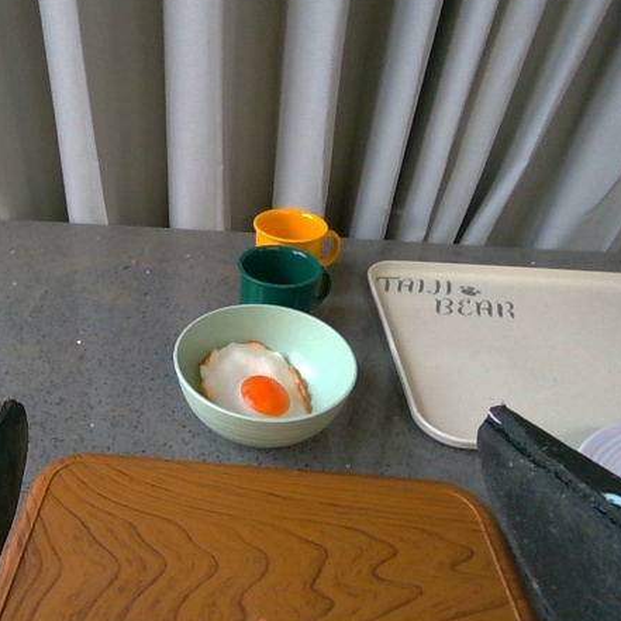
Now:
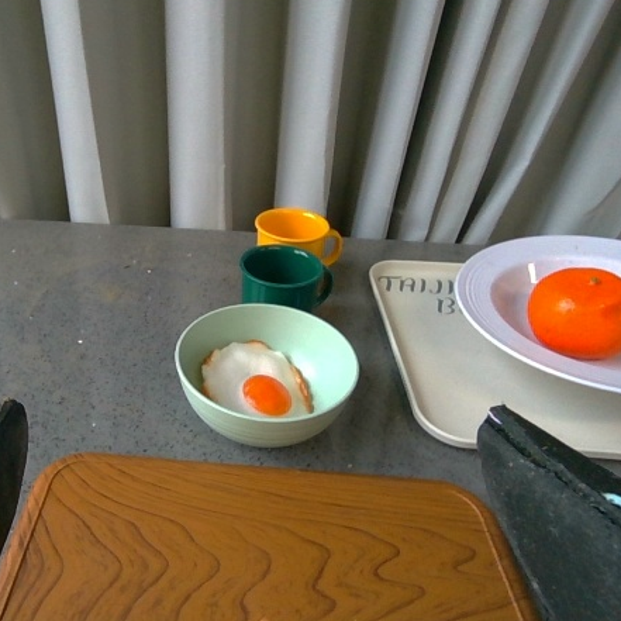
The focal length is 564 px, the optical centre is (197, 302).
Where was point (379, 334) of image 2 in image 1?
[377, 335]
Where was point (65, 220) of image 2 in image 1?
[64, 221]
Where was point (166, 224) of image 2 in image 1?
[165, 225]
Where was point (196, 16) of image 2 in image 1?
[194, 17]
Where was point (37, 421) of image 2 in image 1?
[36, 422]
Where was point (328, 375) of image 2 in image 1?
[326, 375]
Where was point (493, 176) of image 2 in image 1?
[491, 176]
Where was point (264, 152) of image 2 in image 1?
[262, 153]
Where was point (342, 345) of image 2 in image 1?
[341, 346]
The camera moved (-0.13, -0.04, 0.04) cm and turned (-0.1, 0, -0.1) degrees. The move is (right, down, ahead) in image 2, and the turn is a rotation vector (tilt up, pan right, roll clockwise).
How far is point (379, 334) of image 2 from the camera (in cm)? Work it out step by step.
Match in image 1: (377, 335)
Lens distortion: small
Corrected for the turn = (377, 335) rotated by (0.1, 0, 0.1) degrees = (377, 334)
Shift in x = 377 - 379 = -2 px, too small to triangulate
Depth ≈ 51.3 cm
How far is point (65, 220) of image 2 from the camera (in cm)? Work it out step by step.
Match in image 1: (64, 221)
Lens distortion: small
Corrected for the turn = (64, 221) rotated by (0.1, 0, 0.1) degrees = (64, 220)
Shift in x = 64 - 65 = -1 px, too small to triangulate
Depth ≈ 74.5 cm
